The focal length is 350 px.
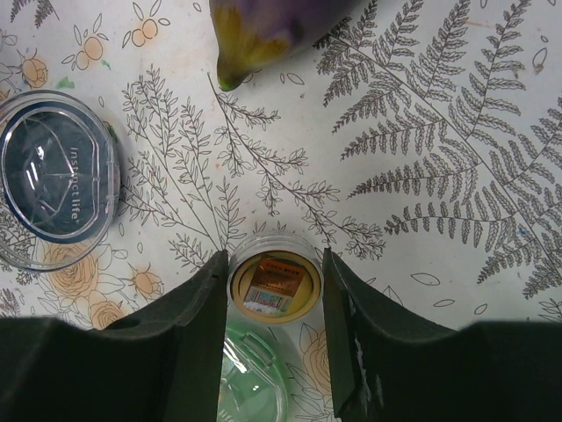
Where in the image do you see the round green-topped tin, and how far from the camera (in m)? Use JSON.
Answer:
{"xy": [250, 378], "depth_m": 0.167}

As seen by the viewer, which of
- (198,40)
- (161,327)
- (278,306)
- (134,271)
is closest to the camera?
(161,327)

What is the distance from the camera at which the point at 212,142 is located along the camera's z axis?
175 mm

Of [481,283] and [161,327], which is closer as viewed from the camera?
[161,327]

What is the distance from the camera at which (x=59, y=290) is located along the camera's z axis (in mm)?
215

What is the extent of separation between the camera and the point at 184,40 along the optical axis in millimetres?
172

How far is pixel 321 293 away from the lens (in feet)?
0.466

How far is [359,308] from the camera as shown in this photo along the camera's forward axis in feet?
0.282

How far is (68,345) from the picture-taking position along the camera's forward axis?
36mm

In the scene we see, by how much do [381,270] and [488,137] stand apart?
7.2 cm

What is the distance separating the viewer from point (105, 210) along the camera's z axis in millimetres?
182

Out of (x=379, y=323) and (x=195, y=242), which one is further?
(x=195, y=242)

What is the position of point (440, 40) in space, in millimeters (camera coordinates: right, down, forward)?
(66, -72, 142)

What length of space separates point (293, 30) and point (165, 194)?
108mm

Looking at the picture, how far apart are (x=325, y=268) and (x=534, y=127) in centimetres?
10.1

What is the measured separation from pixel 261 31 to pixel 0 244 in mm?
222

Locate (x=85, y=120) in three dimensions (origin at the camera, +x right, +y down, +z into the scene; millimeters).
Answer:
(-102, -49, 177)

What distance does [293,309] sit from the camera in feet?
0.488
